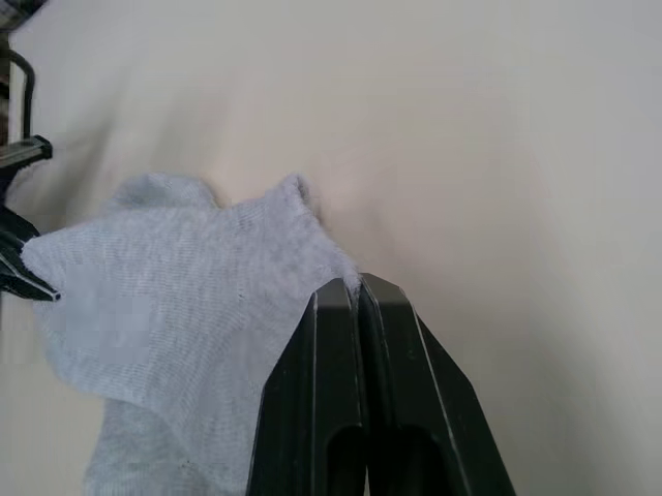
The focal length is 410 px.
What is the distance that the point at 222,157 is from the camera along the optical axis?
209 millimetres

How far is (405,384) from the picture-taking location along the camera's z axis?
0.199 feet

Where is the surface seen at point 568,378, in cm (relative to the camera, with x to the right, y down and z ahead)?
(5.9, 3.4, 10.1)

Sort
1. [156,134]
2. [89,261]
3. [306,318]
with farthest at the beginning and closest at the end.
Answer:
[156,134], [89,261], [306,318]

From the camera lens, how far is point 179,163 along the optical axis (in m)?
0.23

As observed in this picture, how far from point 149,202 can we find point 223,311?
0.319 feet

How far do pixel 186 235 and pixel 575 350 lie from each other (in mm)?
125

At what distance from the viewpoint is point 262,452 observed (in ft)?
0.19

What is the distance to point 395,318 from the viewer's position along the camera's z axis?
0.07 meters

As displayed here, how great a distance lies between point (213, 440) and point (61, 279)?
0.11 m

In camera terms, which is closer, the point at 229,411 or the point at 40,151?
the point at 229,411

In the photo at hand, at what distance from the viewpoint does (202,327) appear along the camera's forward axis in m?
0.13

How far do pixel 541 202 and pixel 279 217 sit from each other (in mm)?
79

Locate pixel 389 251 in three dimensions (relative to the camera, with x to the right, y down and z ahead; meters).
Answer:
(0.018, 0.003, 0.128)

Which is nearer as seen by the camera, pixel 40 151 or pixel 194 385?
pixel 194 385

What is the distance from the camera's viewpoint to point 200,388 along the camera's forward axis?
0.406ft

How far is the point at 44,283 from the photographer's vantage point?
0.580 ft

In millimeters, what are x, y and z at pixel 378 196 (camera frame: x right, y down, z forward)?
(16, -16, 142)

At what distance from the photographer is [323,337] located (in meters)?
0.07

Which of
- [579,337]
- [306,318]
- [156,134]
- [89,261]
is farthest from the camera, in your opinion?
[156,134]

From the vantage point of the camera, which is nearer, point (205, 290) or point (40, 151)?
point (205, 290)

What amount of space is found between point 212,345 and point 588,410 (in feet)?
0.34
